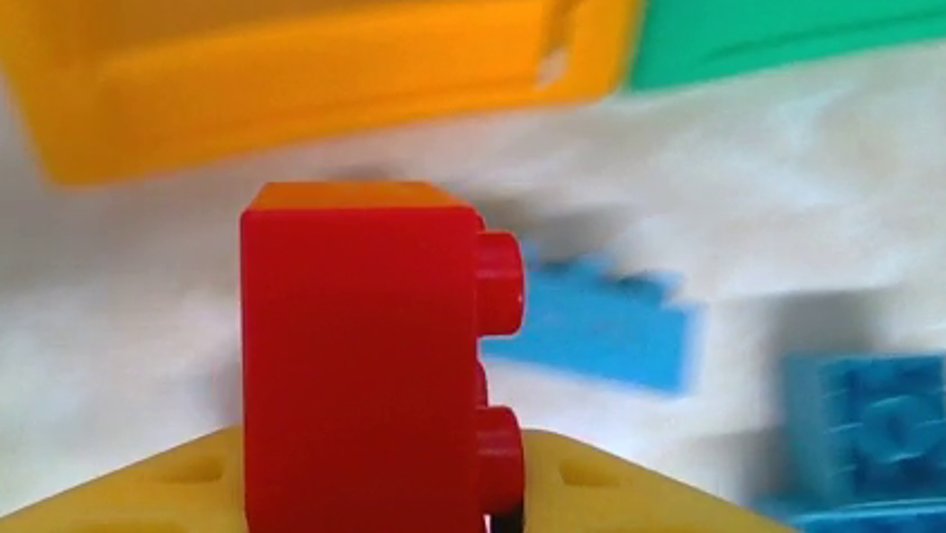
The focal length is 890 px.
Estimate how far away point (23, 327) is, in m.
0.195
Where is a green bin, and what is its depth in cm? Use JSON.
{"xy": [846, 10], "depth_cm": 19.0}
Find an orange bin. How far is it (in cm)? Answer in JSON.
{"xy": [308, 84], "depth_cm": 17.2}
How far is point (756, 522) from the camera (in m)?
0.071
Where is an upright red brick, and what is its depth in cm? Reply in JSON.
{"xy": [362, 394], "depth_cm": 7.2}
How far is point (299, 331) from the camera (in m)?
0.073
